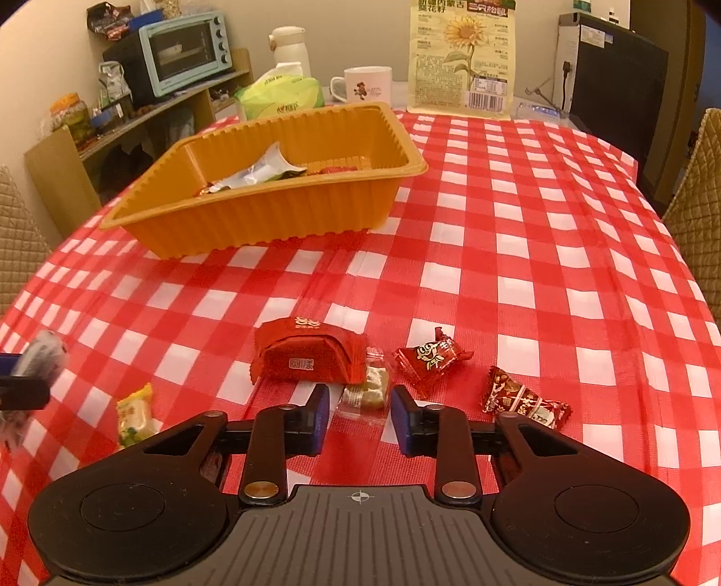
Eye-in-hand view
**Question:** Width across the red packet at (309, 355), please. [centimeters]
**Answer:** 3.5

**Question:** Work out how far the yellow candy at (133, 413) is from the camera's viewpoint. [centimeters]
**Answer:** 16.5

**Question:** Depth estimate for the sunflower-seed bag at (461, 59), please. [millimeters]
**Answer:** 448

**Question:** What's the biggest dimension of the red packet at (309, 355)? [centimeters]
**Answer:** 6.2

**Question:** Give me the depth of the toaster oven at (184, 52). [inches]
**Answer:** 34.2

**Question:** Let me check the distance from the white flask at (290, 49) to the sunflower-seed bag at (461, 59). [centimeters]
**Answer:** 31.6

